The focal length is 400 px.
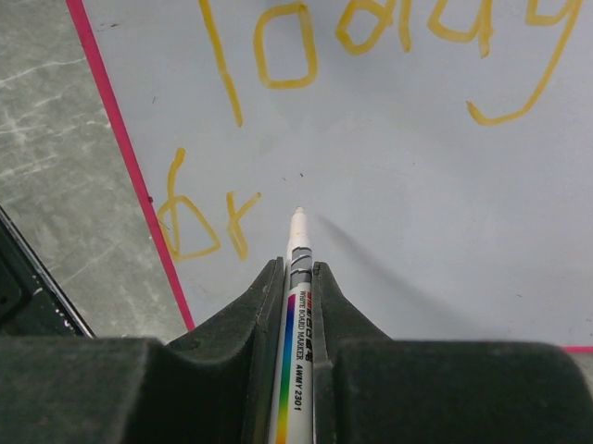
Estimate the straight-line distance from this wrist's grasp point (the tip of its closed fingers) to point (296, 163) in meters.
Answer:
0.065

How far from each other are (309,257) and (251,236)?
8.1 centimetres

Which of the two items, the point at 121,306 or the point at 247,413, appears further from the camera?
the point at 121,306

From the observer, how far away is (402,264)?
9.12 inches

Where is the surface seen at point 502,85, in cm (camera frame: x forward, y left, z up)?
(16.6, -8.8, 5.8)

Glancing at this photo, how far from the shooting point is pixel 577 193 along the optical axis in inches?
7.73

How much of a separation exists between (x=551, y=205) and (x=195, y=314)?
22.1 centimetres

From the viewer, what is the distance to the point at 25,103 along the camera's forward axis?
40.5 cm

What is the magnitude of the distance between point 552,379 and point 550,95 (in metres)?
0.176

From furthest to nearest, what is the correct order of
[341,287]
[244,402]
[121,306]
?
1. [121,306]
2. [341,287]
3. [244,402]

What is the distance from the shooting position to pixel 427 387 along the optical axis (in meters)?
0.031

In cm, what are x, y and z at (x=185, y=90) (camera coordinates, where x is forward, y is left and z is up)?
(17.6, 4.8, 5.7)

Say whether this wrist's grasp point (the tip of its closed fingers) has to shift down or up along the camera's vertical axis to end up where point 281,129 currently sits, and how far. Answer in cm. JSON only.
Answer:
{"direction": "up", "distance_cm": 6.0}

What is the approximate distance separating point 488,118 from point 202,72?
5.00 inches

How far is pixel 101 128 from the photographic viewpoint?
1.273 feet

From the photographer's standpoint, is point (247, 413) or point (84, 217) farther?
point (84, 217)

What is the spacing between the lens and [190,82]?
0.571 feet

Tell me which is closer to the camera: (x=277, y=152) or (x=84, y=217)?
(x=277, y=152)

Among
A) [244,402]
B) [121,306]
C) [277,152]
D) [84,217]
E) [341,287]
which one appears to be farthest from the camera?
[84,217]

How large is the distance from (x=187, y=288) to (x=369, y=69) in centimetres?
16.9

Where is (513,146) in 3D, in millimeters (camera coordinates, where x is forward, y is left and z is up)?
(183, -102, 35)

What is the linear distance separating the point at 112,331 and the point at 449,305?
25.8cm

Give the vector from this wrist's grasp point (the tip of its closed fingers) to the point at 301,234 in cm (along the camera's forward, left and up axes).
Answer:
(1.3, -0.1, 1.3)

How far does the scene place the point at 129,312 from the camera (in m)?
0.330

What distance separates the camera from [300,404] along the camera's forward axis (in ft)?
0.303

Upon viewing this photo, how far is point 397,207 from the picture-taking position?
8.18 inches

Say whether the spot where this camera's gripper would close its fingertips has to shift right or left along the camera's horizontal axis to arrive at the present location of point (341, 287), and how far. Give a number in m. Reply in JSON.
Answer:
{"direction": "right", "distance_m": 0.026}
